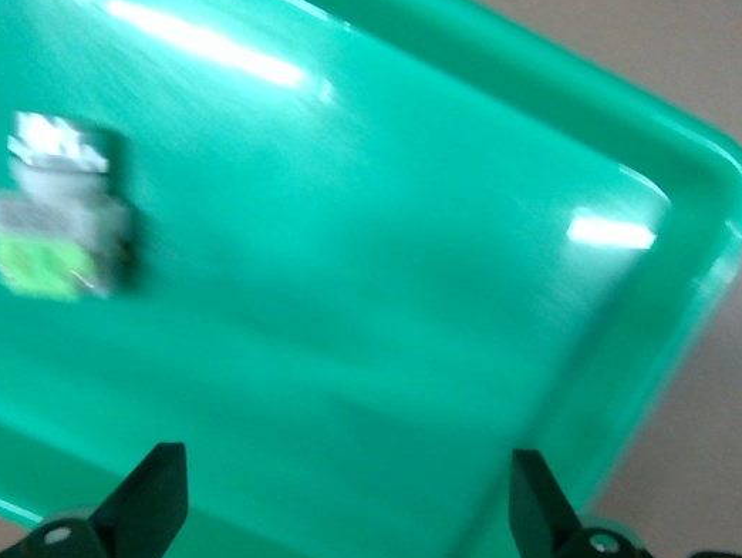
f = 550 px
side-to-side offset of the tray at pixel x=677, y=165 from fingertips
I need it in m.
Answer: 0.118m right, roughly.
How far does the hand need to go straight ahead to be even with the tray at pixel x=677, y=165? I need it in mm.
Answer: 45mm forward.
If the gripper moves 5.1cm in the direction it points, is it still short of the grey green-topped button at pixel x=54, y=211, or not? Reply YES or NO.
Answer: NO
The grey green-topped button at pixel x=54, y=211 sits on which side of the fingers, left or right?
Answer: Hmm, left.
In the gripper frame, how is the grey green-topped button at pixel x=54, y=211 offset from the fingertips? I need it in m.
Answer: Go 0.104m left, 0.081m up and 0.032m forward.
